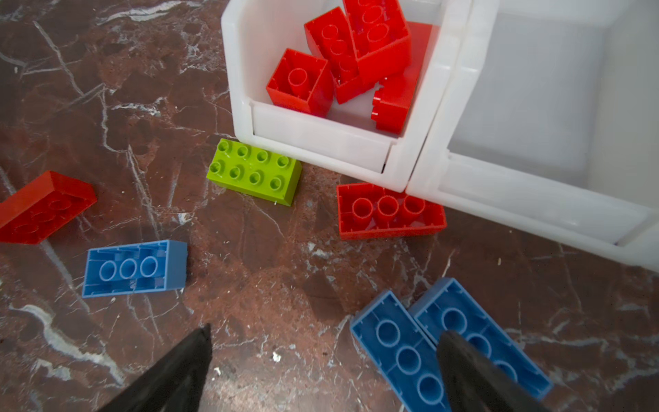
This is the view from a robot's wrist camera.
gripper opening for the studded blue lego at pixel (140, 268): 3.2 centimetres
